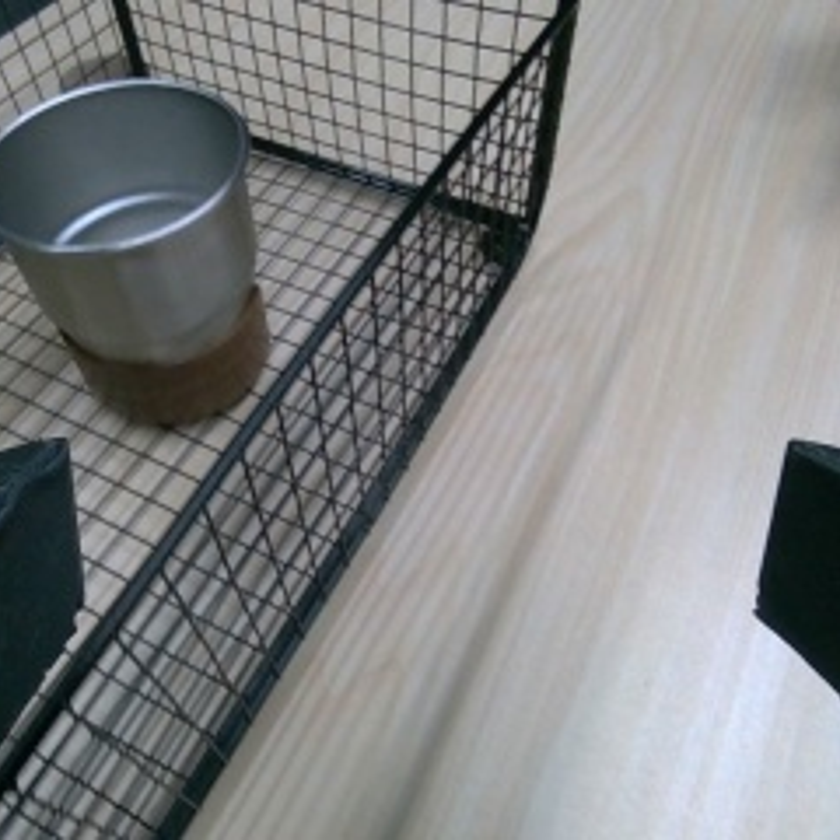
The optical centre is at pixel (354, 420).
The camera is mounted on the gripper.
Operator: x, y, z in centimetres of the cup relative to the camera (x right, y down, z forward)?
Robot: -8.3, -8.2, 25.9
